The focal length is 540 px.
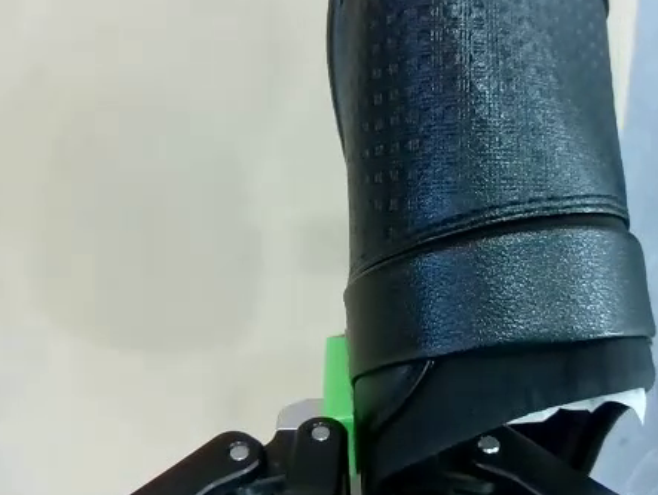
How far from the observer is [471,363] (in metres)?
0.091

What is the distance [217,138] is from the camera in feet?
0.891

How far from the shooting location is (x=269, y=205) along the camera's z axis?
0.283m

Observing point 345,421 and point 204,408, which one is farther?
point 204,408

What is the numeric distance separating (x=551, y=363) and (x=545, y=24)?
0.215 feet

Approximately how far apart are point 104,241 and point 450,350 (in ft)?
0.792

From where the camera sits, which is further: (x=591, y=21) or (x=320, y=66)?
(x=320, y=66)

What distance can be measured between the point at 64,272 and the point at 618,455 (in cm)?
173.8

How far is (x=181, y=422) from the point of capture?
319mm

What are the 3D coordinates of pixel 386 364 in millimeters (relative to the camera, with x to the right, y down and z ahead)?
(11, 22, 99)

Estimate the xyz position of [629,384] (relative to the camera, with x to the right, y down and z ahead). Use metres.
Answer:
(0.055, 0.026, 0.087)

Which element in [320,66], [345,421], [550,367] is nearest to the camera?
[550,367]

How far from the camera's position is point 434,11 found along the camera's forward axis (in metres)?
0.098

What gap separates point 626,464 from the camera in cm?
149.8

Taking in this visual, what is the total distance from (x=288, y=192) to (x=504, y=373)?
0.206 metres

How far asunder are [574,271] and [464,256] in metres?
0.020

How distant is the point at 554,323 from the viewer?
87mm

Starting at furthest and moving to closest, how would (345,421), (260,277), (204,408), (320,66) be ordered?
(204,408) > (260,277) > (320,66) > (345,421)

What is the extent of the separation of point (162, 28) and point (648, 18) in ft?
4.285

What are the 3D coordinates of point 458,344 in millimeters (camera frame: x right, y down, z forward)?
(22, 17, 91)

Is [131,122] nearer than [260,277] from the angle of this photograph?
Yes

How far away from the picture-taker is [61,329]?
0.296 m

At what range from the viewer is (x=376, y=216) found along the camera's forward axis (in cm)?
10.8
